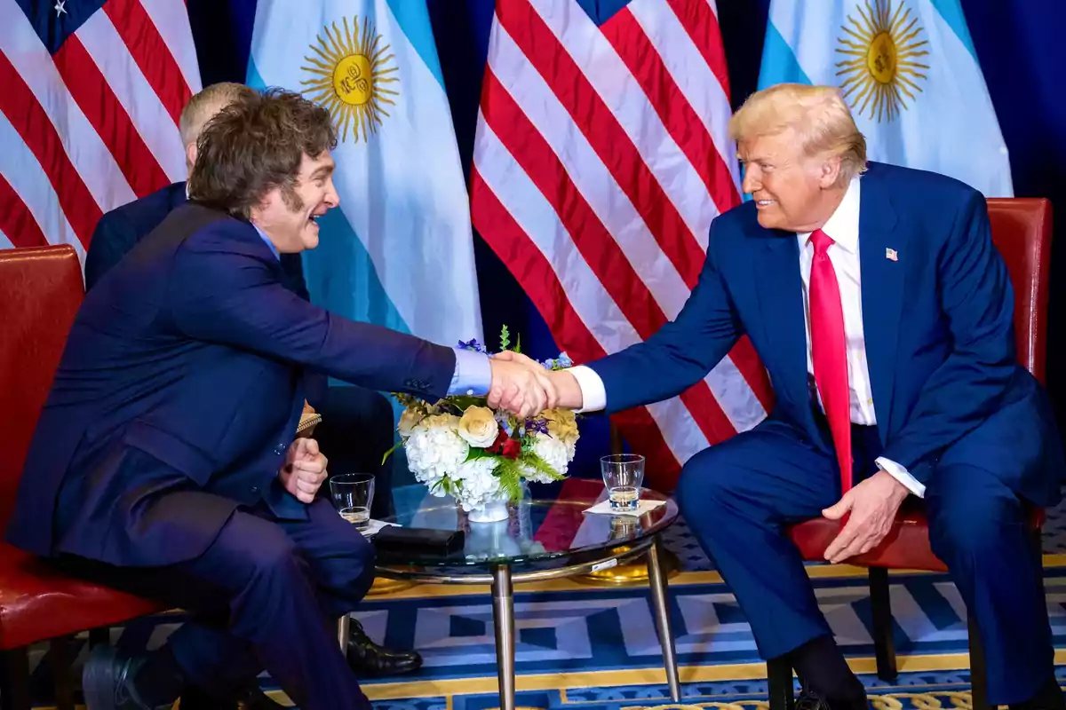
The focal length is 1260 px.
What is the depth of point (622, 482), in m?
2.816
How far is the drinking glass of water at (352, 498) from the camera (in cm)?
278.1
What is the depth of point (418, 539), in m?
2.588
